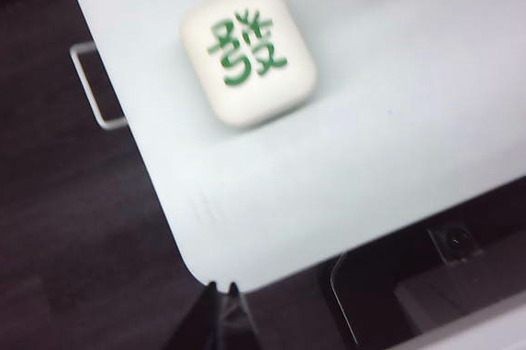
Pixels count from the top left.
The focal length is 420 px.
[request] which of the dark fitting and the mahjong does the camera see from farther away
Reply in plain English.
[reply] My answer is the dark fitting.
